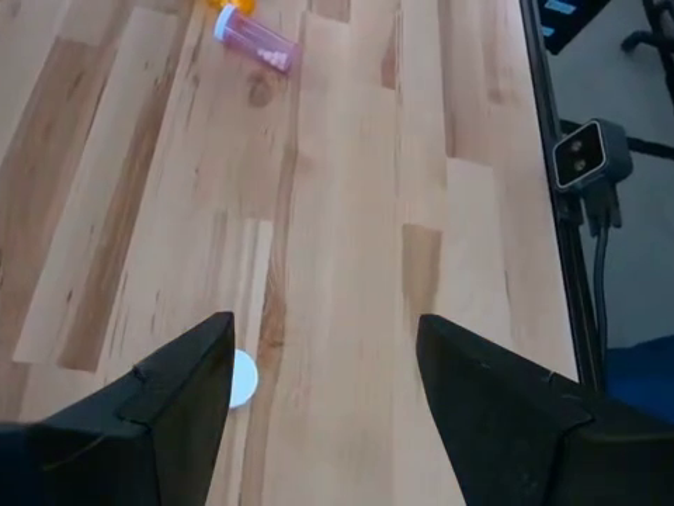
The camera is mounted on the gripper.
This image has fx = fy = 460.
Input: what's the forward distance to the pink bottle from the fingertips along the approach axis
(A) 3.0 cm (B) 30.4 cm (C) 6.4 cm (D) 14.0 cm
Output: (B)
Input: what's the forward distance to the white cap at (245, 377) from the fingertips along the approach axis
(A) 18.0 cm (B) 8.0 cm (C) 5.3 cm (D) 12.0 cm
Output: (B)
Input: camera view, up or down, to get the fingers pointed at the pink bottle
(A) down (B) up
Output: (B)
Input: how far is the pink bottle off the gripper centerline, left or right?
(A) 5.0 cm right (B) 5.0 cm left
Output: (B)
Input: How much left-right adjustment before the fingers are lined up with the white cap at (245, 377)?
(A) 3.3 cm right (B) 3.3 cm left
Output: (B)
